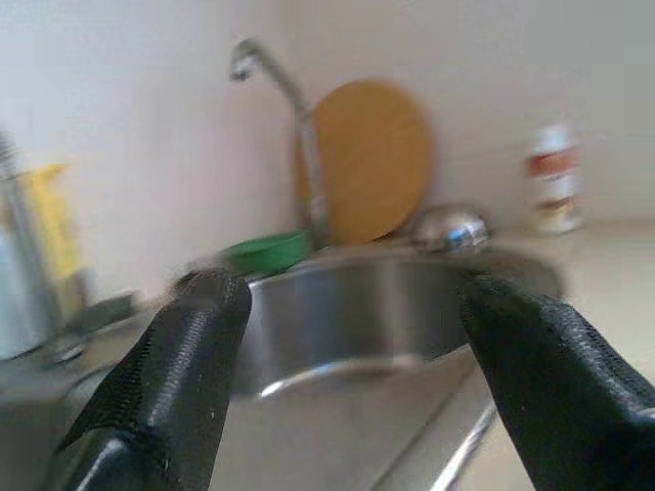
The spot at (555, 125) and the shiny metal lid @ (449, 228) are 19.9 cm apart.
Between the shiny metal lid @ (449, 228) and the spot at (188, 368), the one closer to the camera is the spot at (188, 368).
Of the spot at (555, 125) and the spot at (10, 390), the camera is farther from the spot at (555, 125).
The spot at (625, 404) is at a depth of 5.8 cm.
